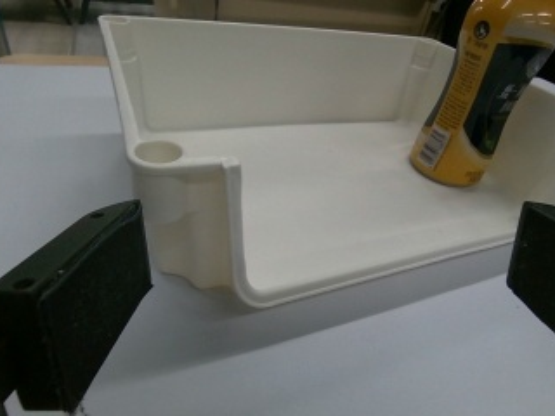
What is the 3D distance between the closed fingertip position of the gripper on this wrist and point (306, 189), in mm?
159

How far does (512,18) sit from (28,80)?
1.308 feet

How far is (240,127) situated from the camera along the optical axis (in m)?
0.329

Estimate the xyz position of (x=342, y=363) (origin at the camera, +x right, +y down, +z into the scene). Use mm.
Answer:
(30, 70, 169)

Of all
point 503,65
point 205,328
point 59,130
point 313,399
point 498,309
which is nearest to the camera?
point 313,399

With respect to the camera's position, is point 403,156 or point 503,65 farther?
point 403,156

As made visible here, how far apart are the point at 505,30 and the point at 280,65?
16.4 cm

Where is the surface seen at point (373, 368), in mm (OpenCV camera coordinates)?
(44, 73, 168)

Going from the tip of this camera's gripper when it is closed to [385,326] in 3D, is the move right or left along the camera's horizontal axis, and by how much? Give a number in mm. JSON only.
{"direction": "right", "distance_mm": 41}

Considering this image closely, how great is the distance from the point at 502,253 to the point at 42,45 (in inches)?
109.60

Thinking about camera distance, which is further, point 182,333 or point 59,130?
point 59,130

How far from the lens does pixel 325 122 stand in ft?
1.174

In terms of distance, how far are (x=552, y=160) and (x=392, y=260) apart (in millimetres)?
174

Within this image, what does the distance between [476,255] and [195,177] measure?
0.192 m

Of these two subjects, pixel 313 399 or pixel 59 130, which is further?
pixel 59 130

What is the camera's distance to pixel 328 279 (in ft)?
0.544

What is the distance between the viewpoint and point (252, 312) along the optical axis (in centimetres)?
18.5

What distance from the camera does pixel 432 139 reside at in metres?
0.291

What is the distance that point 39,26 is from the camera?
256.8 cm

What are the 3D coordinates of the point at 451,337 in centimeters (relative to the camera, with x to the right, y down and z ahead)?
(8.8, 6.5, 18.5)

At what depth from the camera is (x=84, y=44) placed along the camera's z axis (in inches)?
95.03

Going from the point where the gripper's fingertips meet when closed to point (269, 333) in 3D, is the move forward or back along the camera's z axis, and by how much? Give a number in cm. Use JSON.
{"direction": "forward", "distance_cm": 6.6}

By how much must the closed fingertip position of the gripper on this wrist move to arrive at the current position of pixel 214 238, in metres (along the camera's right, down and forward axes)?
(-0.039, 0.010, 0.043)

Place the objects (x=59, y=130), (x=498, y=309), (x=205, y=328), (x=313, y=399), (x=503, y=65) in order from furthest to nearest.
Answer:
(x=59, y=130)
(x=503, y=65)
(x=498, y=309)
(x=205, y=328)
(x=313, y=399)

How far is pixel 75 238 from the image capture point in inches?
2.95

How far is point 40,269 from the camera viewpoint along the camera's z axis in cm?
6.4
